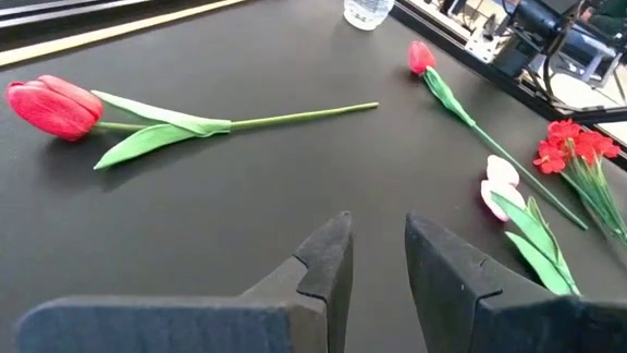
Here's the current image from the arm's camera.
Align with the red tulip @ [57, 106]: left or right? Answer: To bring the tool in line with the red tulip @ [57, 106], nudge it left.
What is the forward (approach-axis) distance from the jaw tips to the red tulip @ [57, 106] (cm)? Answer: Measured along the approach axis, the fingertips are short of the red tulip @ [57, 106] by 12.5 centimetres.
